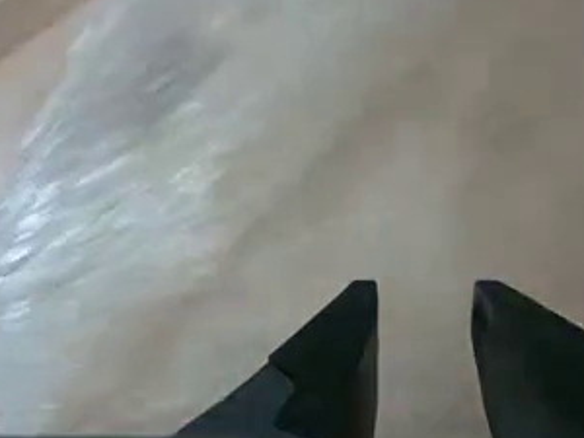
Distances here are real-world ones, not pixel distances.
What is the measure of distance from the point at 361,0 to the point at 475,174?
7.2 centimetres

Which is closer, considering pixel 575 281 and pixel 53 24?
pixel 575 281

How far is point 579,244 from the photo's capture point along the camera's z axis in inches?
5.26

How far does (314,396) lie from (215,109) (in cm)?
12.6

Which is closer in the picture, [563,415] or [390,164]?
[563,415]

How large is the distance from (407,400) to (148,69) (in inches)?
4.93

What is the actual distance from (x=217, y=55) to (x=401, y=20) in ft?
0.18

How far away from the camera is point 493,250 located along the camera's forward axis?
0.14 m

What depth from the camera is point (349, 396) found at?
6.8 cm

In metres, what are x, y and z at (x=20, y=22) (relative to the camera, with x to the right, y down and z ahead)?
(-0.091, -0.066, 0.222)

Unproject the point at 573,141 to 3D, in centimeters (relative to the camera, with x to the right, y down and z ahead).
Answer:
(6.9, -1.9, 14.6)

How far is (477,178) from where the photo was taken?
0.15 meters

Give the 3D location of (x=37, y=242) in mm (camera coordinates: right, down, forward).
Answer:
(-65, 6, 173)

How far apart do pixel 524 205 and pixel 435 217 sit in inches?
0.83

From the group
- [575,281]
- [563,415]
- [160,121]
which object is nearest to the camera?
[563,415]

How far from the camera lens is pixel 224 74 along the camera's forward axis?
0.610ft

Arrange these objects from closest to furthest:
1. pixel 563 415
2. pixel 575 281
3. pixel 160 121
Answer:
pixel 563 415
pixel 575 281
pixel 160 121

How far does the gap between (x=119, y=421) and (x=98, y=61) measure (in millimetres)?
113

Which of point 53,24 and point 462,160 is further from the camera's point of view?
point 53,24

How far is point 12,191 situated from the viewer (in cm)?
18.3

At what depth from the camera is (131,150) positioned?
180mm

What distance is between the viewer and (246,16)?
0.20 m

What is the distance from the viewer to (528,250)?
13.6 cm
